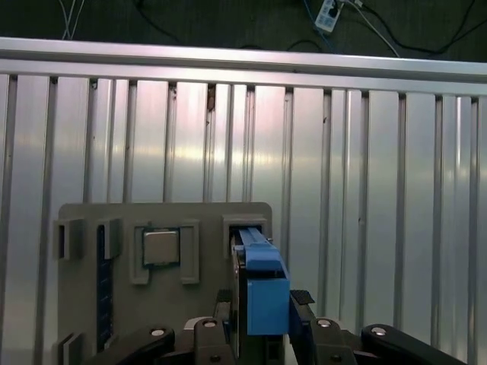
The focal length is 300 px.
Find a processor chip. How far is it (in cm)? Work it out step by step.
Location: (161, 246)
Opposite edges: (143, 247), (178, 247)
Span in pixels = 178 - 143 = 35 px
Actual span ≈ 3.2 cm
Depth = focal length × actual span / span in pixels = 300 × 3.2 / 35 = 27.4 cm
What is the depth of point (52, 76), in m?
0.303
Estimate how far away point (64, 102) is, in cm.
30.2
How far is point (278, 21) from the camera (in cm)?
117.2
